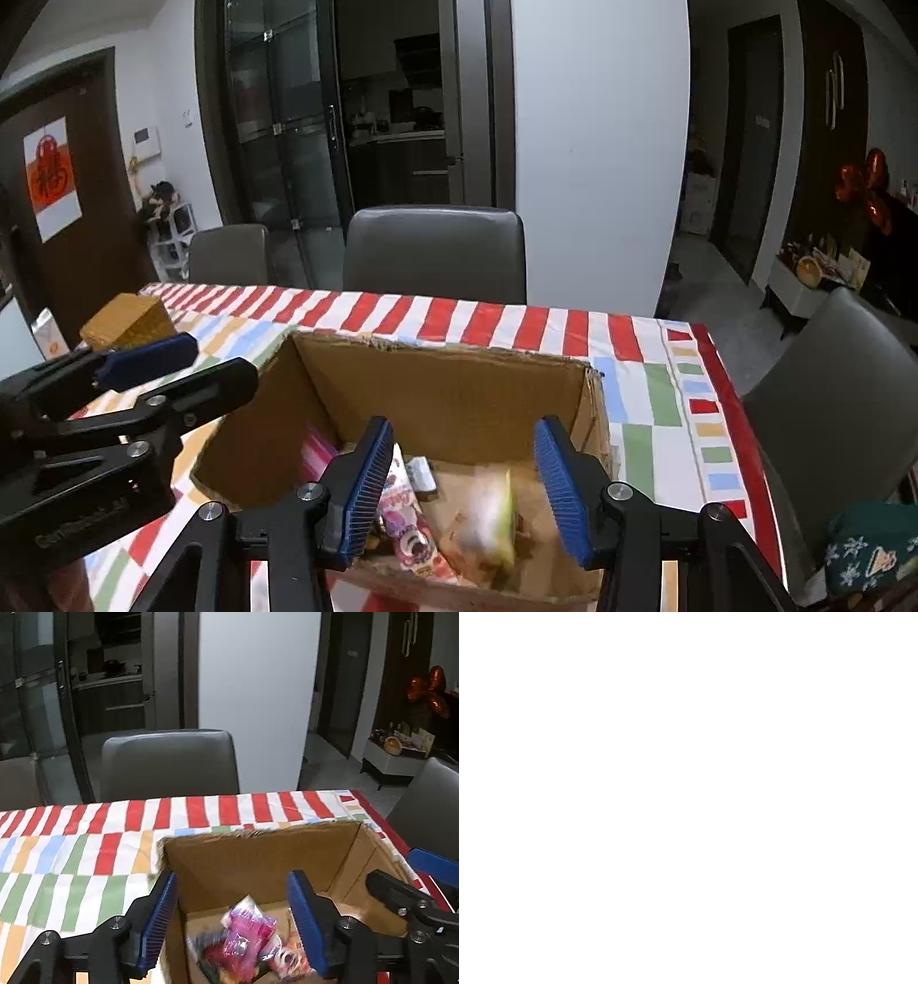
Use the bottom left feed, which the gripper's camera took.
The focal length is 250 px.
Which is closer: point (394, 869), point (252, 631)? point (394, 869)
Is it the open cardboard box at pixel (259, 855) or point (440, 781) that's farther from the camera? point (440, 781)
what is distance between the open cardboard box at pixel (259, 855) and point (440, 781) 72.8 cm
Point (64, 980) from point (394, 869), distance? 28.2 cm
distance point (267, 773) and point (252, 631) 82.1 cm
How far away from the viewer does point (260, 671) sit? 113.5 cm
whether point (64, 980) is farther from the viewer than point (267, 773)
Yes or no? no
